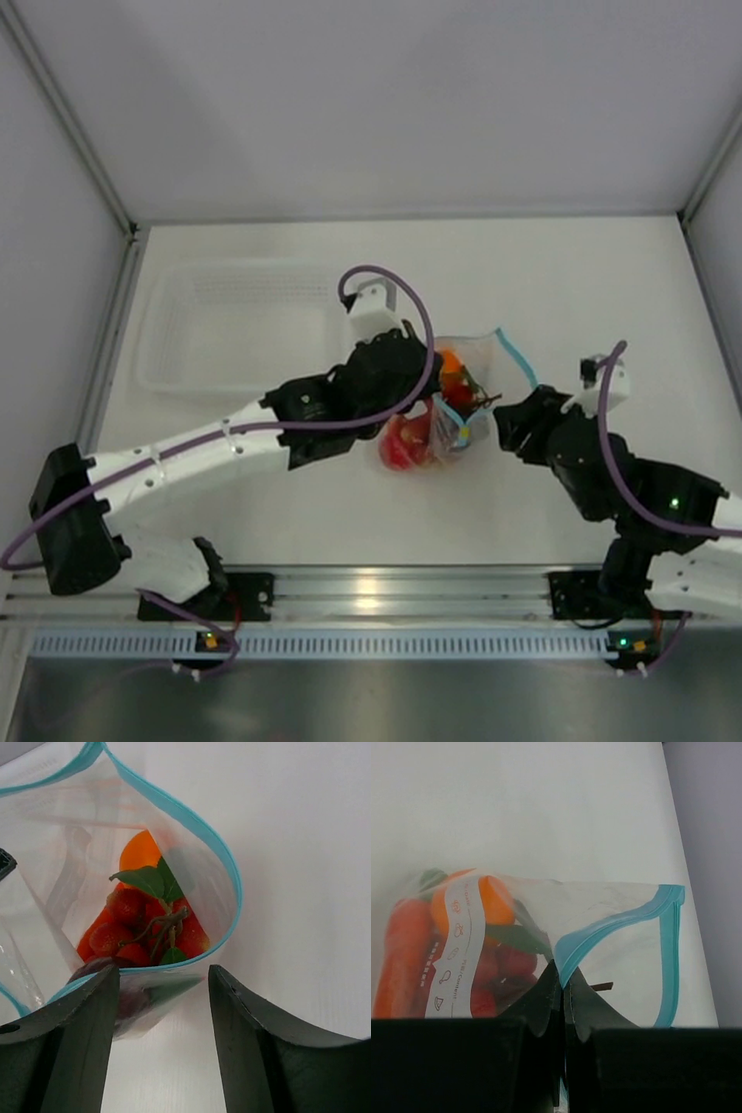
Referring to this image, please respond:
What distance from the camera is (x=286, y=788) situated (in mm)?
371

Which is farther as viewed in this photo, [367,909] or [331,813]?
[331,813]

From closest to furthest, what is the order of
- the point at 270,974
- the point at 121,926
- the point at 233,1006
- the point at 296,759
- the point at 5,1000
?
the point at 233,1006 < the point at 121,926 < the point at 270,974 < the point at 296,759 < the point at 5,1000

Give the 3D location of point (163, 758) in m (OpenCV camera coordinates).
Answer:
(-0.036, -0.271, 0.483)

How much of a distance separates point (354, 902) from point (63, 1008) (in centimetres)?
30.0

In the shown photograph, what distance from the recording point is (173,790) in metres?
0.454

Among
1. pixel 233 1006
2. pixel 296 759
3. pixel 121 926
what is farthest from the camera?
pixel 296 759

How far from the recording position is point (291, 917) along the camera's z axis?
1.074 ft

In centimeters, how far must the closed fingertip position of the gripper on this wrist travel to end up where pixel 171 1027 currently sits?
22.7

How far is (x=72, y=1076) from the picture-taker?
3.06 inches

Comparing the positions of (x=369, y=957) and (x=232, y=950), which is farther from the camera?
(x=232, y=950)

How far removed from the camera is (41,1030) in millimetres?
70

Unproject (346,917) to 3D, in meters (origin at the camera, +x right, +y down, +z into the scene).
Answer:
(0.158, -0.010, 0.304)

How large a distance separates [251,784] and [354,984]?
10.64 inches

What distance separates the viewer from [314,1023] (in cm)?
29.1

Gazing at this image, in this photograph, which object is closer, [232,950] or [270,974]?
[270,974]

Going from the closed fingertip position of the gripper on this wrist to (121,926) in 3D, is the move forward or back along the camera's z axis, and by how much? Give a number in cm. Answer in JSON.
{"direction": "forward", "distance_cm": 11.9}

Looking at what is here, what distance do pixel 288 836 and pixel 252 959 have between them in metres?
0.148

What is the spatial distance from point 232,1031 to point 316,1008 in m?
0.227

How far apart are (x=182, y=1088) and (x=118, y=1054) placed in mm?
95

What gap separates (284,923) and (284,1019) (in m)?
0.255

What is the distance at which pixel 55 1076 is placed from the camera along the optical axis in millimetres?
65

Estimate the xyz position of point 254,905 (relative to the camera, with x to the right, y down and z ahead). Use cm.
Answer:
(7.8, -2.5, 34.9)

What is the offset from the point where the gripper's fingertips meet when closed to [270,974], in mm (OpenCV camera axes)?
(99, 28, 173)

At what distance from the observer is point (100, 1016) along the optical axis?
0.354 feet

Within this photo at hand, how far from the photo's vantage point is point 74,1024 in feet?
0.257

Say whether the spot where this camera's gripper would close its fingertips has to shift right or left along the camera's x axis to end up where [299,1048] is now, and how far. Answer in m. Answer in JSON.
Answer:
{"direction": "right", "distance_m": 0.031}
